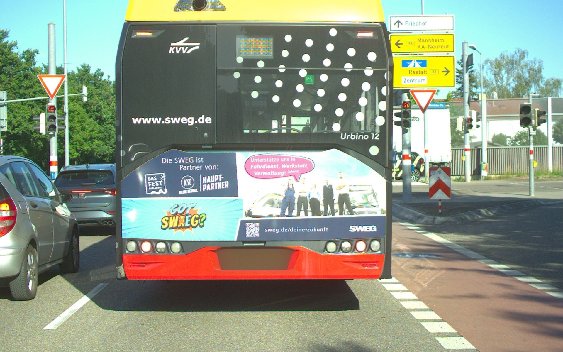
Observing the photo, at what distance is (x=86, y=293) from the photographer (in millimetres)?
11392

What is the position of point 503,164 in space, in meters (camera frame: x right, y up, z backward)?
(14.54, 0.50, -65.38)

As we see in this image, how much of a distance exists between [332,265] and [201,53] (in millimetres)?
2232

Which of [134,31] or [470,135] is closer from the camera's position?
[134,31]

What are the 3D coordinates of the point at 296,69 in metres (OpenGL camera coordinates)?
(0.15, 0.92, -9.02)

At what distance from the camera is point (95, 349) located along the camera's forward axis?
808cm

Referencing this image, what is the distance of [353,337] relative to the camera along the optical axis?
339 inches

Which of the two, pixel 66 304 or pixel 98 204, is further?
pixel 98 204

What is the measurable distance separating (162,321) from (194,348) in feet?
4.80

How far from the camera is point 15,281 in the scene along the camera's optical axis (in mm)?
10651

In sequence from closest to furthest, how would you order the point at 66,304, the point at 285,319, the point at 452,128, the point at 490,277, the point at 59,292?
1. the point at 285,319
2. the point at 66,304
3. the point at 59,292
4. the point at 490,277
5. the point at 452,128

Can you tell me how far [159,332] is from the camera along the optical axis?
8761mm

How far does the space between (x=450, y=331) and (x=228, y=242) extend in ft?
7.01

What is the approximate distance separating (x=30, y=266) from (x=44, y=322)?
1.30 m

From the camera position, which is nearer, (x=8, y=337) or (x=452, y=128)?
(x=8, y=337)

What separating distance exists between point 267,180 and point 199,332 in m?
1.58

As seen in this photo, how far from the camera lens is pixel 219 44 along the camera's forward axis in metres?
9.04

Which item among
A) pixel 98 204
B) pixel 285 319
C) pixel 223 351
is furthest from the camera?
pixel 98 204

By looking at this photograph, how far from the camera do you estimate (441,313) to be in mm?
9916

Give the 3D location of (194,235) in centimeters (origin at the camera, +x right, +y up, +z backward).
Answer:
(-77, -57, -905)

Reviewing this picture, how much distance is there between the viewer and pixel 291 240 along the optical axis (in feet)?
29.6

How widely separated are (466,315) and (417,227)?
11685mm

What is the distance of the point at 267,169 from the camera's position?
9279 millimetres
